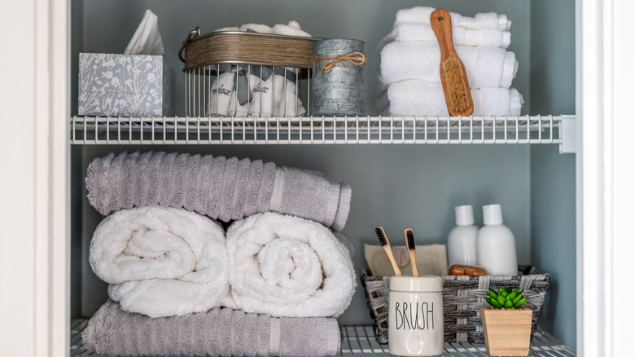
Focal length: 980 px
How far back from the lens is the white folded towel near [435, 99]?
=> About 1.36 m from the camera.
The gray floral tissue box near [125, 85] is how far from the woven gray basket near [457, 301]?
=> 0.55 m
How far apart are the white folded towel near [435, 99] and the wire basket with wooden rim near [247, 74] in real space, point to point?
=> Somewhere around 0.27 m.
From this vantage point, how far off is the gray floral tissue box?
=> About 1.31 m.
